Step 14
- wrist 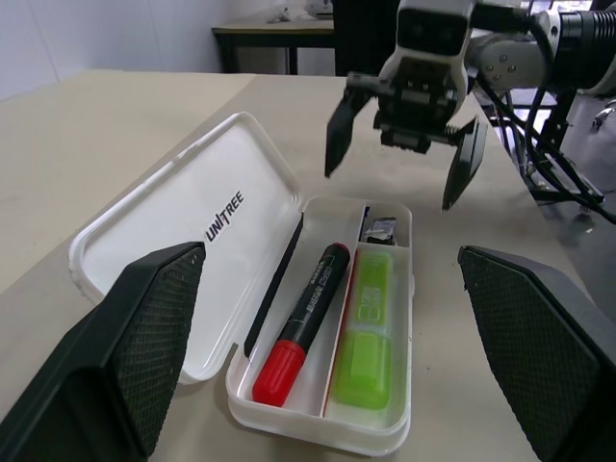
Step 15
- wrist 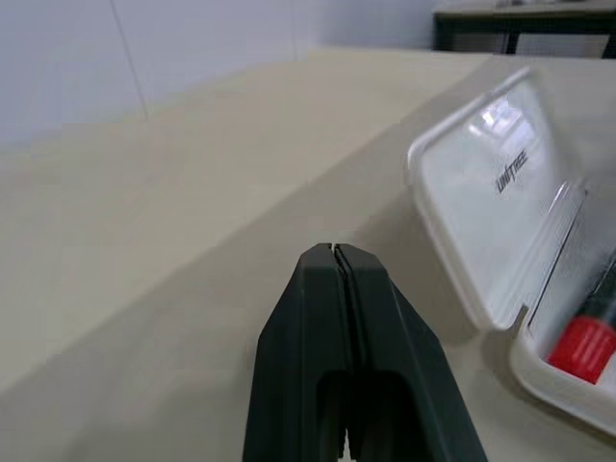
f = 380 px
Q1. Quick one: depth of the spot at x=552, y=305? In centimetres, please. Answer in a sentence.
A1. The spot at x=552, y=305 lies at roughly 19 centimetres from the camera.

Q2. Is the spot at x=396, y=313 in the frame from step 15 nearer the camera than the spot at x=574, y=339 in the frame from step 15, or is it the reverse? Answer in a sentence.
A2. In the comparison between the spot at x=396, y=313 in the frame from step 15 and the spot at x=574, y=339 in the frame from step 15, the closer to the camera is the spot at x=396, y=313 in the frame from step 15.

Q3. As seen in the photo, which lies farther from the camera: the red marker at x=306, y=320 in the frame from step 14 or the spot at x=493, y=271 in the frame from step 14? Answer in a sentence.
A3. Between the spot at x=493, y=271 in the frame from step 14 and the red marker at x=306, y=320 in the frame from step 14, the one that lies farther from the camera is the red marker at x=306, y=320 in the frame from step 14.

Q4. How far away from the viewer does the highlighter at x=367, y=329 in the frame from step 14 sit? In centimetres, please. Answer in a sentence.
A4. The depth at the highlighter at x=367, y=329 in the frame from step 14 is 21 centimetres.

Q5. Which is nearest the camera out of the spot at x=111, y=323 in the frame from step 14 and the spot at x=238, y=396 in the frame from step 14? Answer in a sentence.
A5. Comparing the spot at x=111, y=323 in the frame from step 14 with the spot at x=238, y=396 in the frame from step 14, the nearer to the camera is the spot at x=111, y=323 in the frame from step 14.

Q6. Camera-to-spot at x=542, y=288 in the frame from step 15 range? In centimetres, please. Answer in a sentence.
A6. From where the picture was taken, the spot at x=542, y=288 in the frame from step 15 is about 19 centimetres away.

